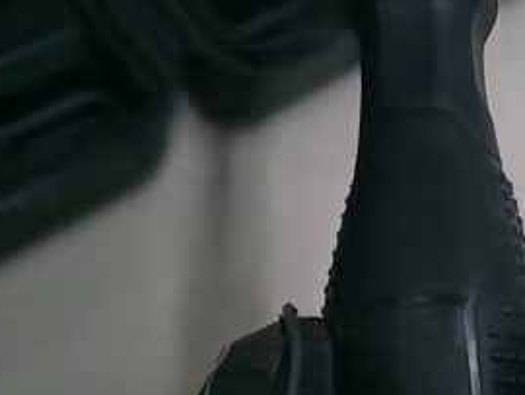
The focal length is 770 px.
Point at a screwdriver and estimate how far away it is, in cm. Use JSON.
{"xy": [434, 316], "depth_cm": 8.1}
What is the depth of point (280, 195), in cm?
20.4
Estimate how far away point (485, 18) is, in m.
0.106
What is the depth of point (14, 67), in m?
0.185
